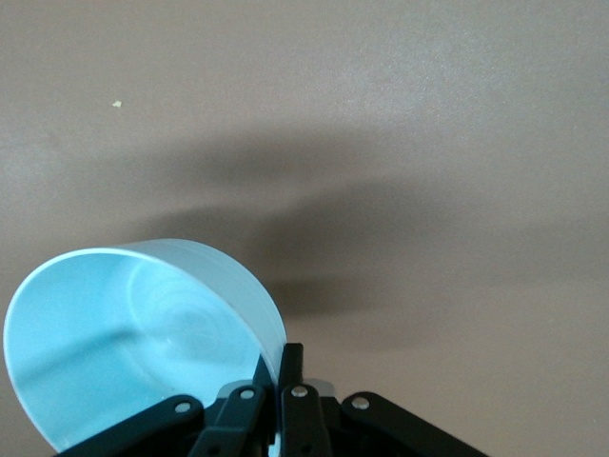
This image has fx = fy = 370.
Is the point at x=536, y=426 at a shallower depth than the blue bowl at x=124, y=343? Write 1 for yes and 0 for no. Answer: 0
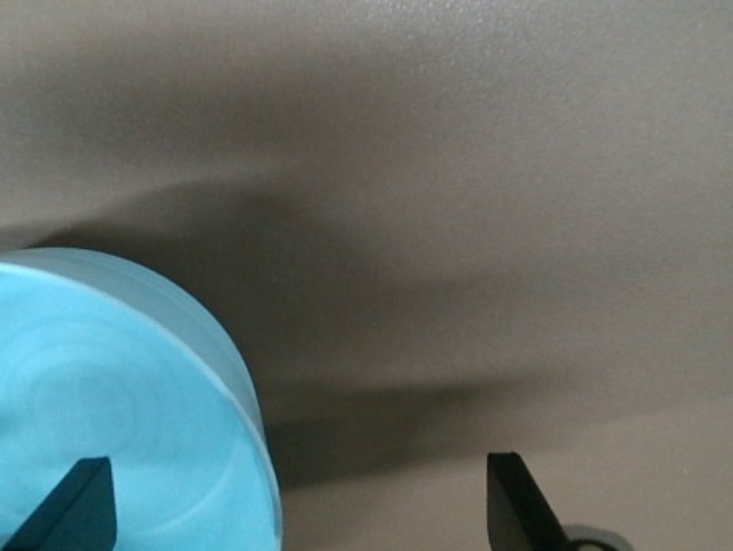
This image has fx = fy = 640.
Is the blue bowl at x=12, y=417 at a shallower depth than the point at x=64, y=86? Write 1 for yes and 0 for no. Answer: 0
